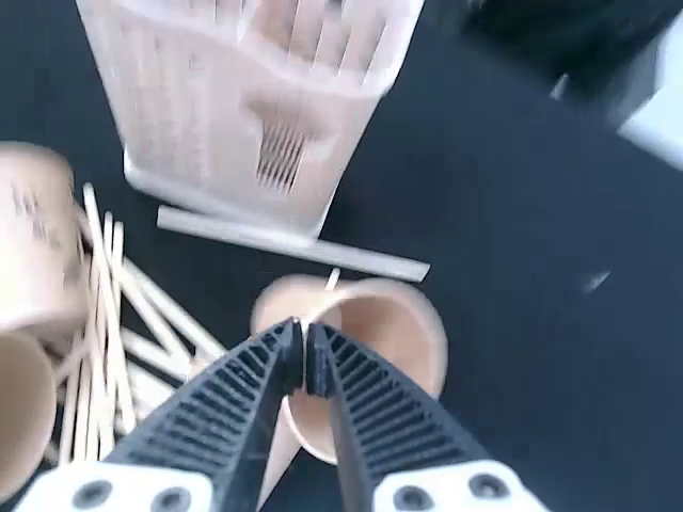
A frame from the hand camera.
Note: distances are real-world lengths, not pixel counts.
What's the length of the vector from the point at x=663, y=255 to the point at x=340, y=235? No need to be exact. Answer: around 0.26 m
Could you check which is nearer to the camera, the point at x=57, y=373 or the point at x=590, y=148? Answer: the point at x=57, y=373
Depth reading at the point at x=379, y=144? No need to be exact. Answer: around 0.36 m
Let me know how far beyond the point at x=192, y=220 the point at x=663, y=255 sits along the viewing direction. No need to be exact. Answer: around 0.07 m
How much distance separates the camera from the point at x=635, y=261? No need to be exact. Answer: around 0.38 m
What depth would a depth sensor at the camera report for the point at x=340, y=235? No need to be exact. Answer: around 0.33 m
